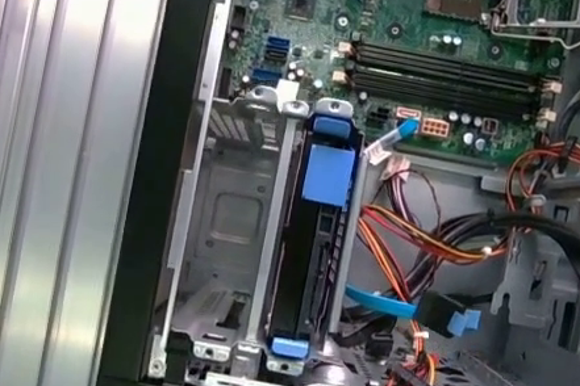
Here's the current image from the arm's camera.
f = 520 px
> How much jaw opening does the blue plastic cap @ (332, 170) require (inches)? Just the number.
0.9
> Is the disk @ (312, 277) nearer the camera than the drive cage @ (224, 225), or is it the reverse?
disk
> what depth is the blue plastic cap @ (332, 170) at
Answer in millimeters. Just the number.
246
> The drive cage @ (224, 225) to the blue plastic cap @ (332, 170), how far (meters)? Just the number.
0.174
